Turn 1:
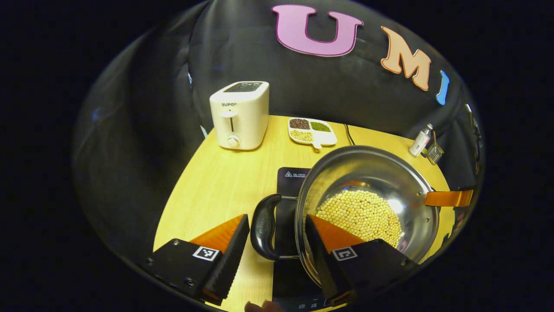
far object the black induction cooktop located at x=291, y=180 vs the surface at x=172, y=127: The surface at x=172, y=127
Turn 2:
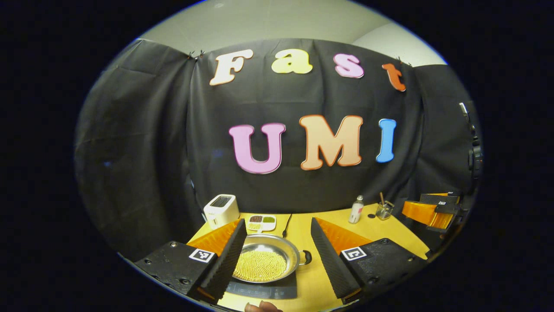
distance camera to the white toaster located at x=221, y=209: 56.9 cm
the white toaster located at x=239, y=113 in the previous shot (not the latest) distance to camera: 26.4 cm
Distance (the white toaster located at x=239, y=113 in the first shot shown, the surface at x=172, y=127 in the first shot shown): 38.2 cm
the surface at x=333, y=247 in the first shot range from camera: 7.3 cm
